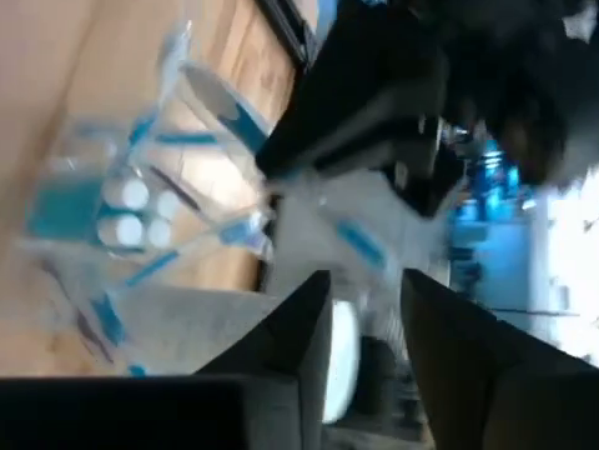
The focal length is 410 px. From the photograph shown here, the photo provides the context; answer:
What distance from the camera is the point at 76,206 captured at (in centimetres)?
32.3

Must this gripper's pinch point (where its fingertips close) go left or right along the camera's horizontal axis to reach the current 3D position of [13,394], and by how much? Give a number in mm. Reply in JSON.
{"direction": "left", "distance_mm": 44}

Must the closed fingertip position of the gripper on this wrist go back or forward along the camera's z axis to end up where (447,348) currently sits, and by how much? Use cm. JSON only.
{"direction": "back", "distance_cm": 3.4}

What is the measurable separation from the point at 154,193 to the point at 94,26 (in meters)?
0.18

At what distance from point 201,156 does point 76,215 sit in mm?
217

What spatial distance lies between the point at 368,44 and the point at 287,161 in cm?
5.7

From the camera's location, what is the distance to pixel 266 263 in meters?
0.64

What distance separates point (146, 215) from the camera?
32.1 centimetres

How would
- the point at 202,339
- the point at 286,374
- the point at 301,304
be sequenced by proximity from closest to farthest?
the point at 286,374 → the point at 301,304 → the point at 202,339

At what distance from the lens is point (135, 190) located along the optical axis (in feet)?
1.01

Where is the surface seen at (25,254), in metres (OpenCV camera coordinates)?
(-0.214, 0.023, 0.337)

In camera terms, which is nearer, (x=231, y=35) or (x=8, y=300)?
(x=8, y=300)

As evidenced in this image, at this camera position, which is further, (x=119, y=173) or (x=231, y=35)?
(x=231, y=35)

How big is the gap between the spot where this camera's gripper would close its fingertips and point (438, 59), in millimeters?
96

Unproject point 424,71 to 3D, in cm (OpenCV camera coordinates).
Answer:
(4.7, -5.8, 14.9)

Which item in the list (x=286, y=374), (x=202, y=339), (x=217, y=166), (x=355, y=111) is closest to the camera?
(x=286, y=374)

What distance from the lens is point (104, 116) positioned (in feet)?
1.29

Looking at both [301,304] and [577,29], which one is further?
[577,29]

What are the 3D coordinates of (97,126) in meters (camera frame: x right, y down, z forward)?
(-0.184, -0.090, 0.388)

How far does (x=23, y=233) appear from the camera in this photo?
334 millimetres

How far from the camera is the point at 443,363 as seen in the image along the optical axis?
77 millimetres

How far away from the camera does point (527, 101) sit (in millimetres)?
162

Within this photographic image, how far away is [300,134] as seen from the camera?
167 mm

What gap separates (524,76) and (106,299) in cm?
29.6

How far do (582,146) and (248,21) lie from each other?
1.820ft

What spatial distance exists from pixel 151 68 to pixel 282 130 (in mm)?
334

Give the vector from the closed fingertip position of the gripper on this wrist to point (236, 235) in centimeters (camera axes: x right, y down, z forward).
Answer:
(-6.8, -1.0, 21.0)
